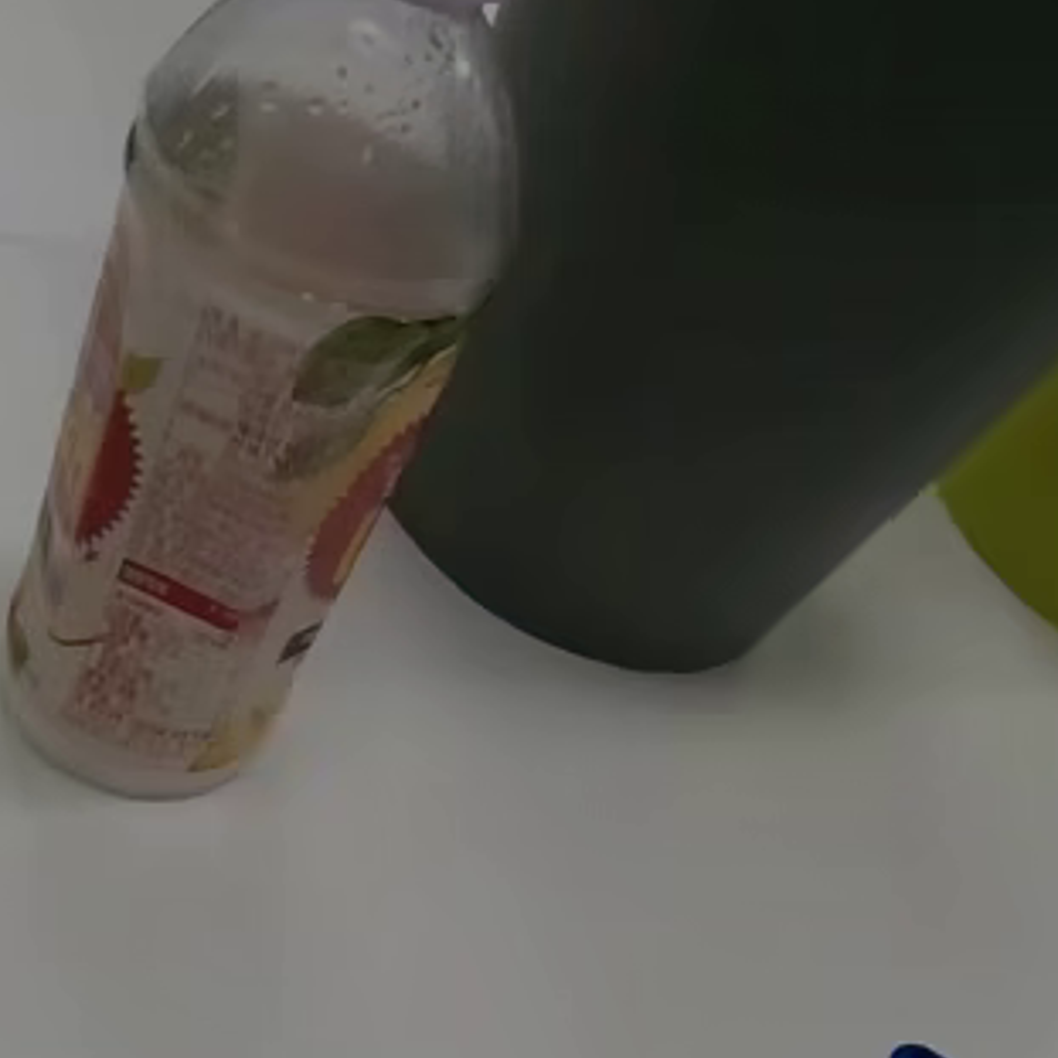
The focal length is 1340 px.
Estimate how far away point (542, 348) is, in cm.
33.8
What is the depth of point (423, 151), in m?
0.205
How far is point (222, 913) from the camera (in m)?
0.301
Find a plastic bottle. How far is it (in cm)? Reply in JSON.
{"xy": [307, 219], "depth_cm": 20.6}
